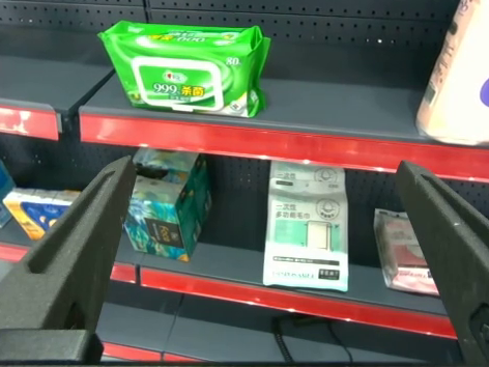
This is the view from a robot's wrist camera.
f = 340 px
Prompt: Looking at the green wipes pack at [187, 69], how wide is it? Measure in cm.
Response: It's about 10.1 centimetres across.

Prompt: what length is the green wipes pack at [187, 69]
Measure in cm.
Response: It's about 18.0 centimetres long.

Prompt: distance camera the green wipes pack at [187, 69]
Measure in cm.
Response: It's 39.7 centimetres away.

